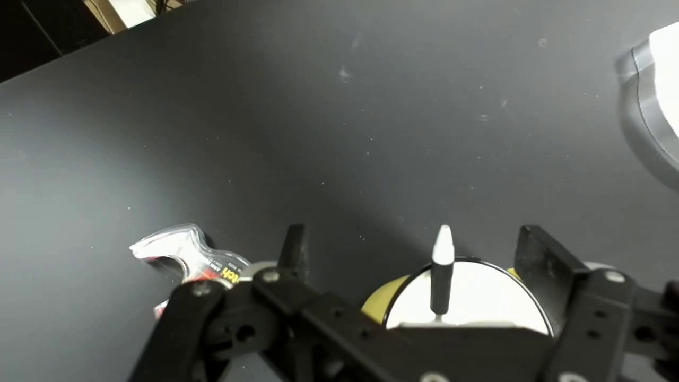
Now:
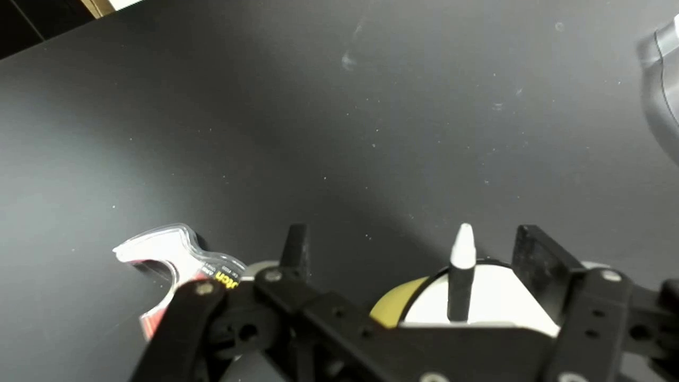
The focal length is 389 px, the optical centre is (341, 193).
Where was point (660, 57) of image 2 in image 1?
[636, 72]
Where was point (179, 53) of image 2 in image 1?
[188, 66]
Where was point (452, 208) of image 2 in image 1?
[440, 211]
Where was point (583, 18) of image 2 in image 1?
[565, 35]
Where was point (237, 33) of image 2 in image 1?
[243, 48]
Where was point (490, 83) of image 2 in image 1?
[476, 95]
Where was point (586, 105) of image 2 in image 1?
[566, 117]
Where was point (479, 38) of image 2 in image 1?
[467, 53]
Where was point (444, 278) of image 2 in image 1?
[427, 273]
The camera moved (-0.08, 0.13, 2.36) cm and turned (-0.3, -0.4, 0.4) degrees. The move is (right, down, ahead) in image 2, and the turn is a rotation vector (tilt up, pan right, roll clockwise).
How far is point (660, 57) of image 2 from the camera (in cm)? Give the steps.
In image 1: (636, 72)
Lens distortion: small
Without the rotation = (636, 72) rotated by (0.3, 0.4, -0.4) degrees = (640, 67)
Parallax in x = 640 - 660 = -20 px
Pixels from centre = 640 - 341 = 299 px
Depth = (focal length × move right - pixels from centre × move ahead) / parallax = (389 × (-0.08) - 299 × 2.36) / (-20) = (-31.12 - 705.64) / (-20) = -736.76 / (-20) = 36.8 cm
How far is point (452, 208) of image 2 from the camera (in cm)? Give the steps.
In image 1: (440, 211)
Lens distortion: small
Without the rotation = (440, 211) rotated by (0.3, 0.4, -0.4) degrees = (443, 208)
Parallax in x = 443 - 452 = -9 px, too small to triangulate
Estimated depth ≈ 28.5 cm
